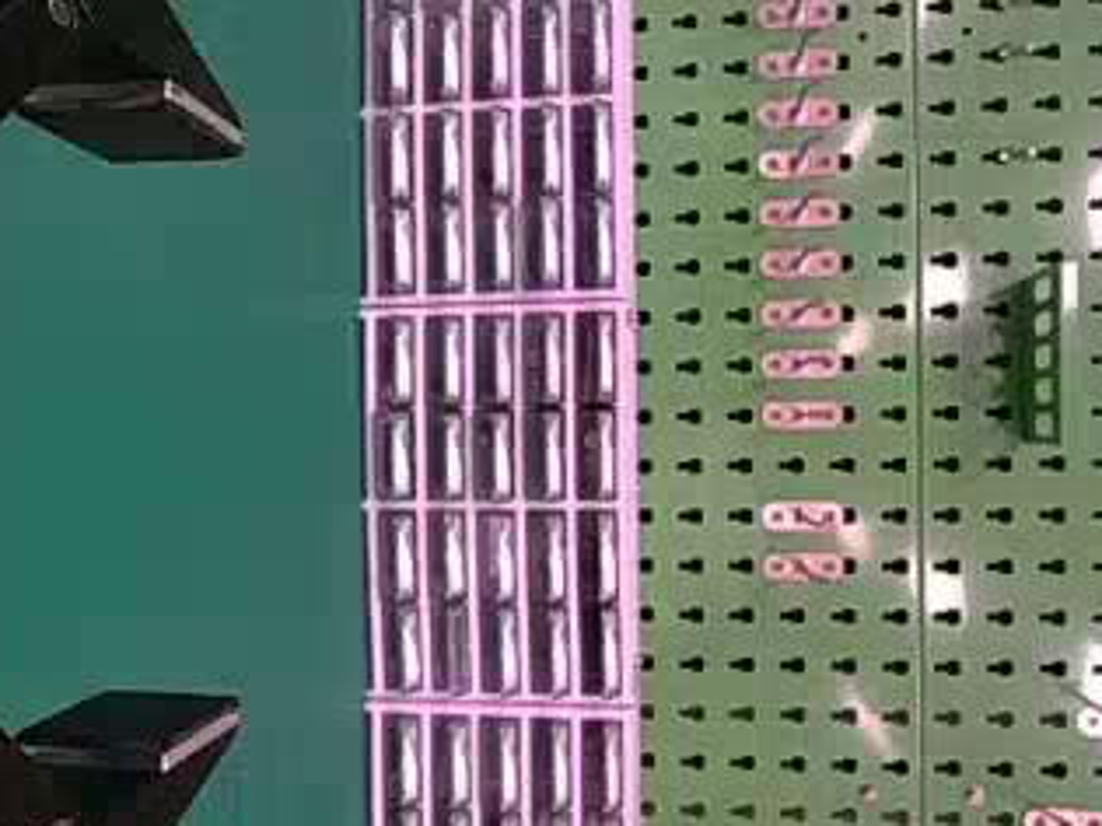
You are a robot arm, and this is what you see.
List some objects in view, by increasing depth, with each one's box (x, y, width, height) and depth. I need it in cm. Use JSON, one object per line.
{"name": "silver metal part", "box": [602, 606, 21, 90], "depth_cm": 61.0}
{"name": "silver metal part", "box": [595, 511, 24, 95], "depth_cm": 61.1}
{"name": "silver metal part", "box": [549, 609, 21, 87], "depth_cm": 61.4}
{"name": "silver metal part", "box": [542, 514, 28, 88], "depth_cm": 61.8}
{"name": "silver metal part", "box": [497, 721, 24, 95], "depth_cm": 61.9}
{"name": "silver metal part", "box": [497, 609, 24, 87], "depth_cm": 62.0}
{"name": "silver metal part", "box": [490, 514, 28, 92], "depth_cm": 62.2}
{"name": "silver metal part", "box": [441, 514, 28, 88], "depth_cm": 62.7}
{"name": "silver metal part", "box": [441, 413, 28, 84], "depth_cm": 62.7}
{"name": "silver metal part", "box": [542, 105, 21, 91], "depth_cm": 62.8}
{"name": "silver metal part", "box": [399, 606, 24, 87], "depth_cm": 62.8}
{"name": "silver metal part", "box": [392, 718, 28, 87], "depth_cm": 62.9}
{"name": "silver metal part", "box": [434, 318, 31, 88], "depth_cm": 62.9}
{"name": "silver metal part", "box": [388, 514, 32, 92], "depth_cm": 62.9}
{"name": "silver metal part", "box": [385, 413, 28, 87], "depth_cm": 63.1}
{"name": "silver metal part", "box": [381, 318, 35, 88], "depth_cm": 63.5}
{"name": "silver metal part", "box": [388, 206, 28, 88], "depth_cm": 63.6}
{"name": "silver metal part", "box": [388, 116, 25, 87], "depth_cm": 63.8}

